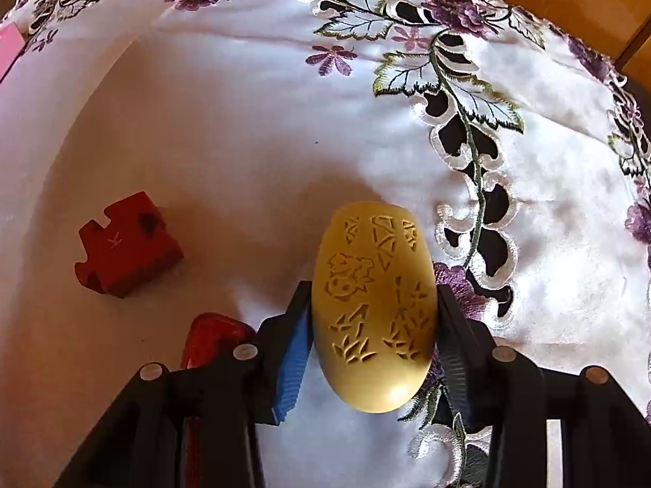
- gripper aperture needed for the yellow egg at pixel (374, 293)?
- ~0.041 m.
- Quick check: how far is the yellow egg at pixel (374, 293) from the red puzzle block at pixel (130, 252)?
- ~0.093 m.
